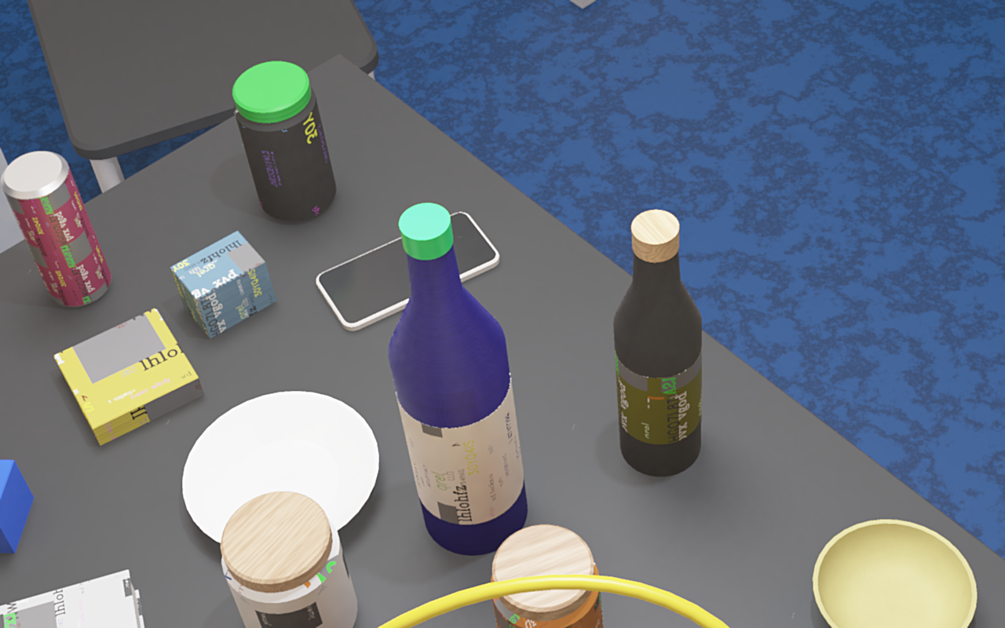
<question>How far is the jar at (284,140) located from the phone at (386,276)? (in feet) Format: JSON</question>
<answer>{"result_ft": 0.5}</answer>
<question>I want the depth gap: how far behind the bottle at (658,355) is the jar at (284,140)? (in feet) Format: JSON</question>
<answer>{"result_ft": 0.8}</answer>
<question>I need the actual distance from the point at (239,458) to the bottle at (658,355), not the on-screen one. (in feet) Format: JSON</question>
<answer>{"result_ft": 1.1}</answer>
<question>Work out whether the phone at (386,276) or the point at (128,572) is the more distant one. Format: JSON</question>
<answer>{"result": "phone at (386,276)"}</answer>
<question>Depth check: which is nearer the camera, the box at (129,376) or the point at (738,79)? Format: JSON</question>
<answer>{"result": "box at (129,376)"}</answer>
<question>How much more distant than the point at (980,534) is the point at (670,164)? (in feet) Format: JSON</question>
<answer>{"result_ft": 1.7}</answer>
